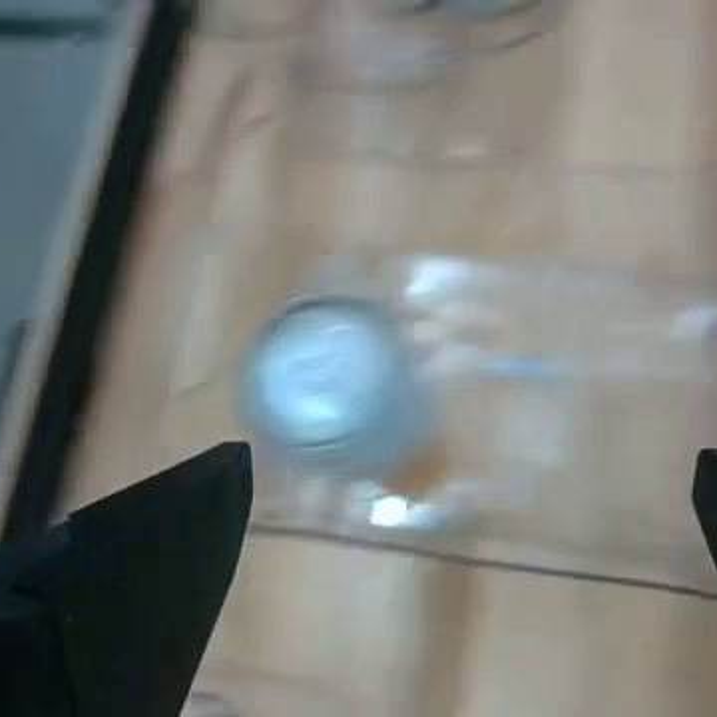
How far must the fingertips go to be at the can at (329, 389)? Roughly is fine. 10 centimetres
